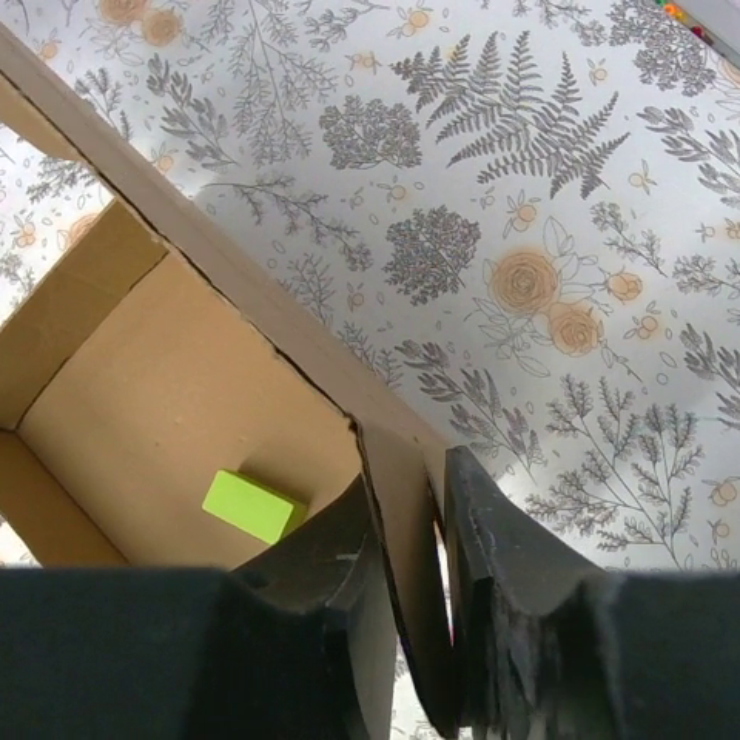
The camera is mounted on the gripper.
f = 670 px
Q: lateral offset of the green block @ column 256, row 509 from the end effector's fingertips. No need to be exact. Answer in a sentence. The left/right displacement of the green block @ column 256, row 509 relative to the tool tip is 9 cm left.
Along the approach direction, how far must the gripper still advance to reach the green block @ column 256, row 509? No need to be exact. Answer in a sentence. Measured along the approach axis, the fingertips are short of the green block @ column 256, row 509 by 10 cm.
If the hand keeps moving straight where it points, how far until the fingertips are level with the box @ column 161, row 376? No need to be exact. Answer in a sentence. In the pointing direction, the distance still to close between the jaws and the box @ column 161, row 376 is 18 cm.
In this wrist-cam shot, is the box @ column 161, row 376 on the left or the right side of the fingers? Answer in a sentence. To line up with the box @ column 161, row 376, the gripper must shift left.
